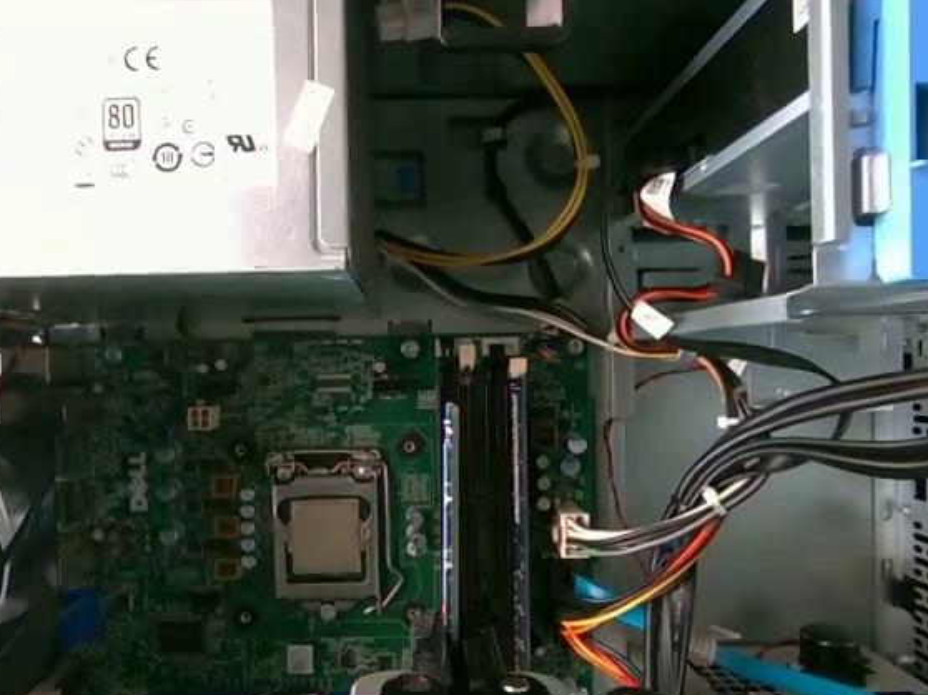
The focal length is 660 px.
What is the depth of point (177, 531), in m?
0.291
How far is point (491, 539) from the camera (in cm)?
28.5
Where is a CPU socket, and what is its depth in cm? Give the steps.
Pixel: (331, 492)
Endpoints: (327, 451), (327, 599)
Apparent size = 599 - 451 = 148 px
True size: about 6.5 cm
Depth = focal length * true size / apparent size = 660 * 6.5 / 148 = 29.0 cm
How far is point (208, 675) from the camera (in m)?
0.294
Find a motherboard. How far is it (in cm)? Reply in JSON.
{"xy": [253, 512], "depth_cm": 29.1}
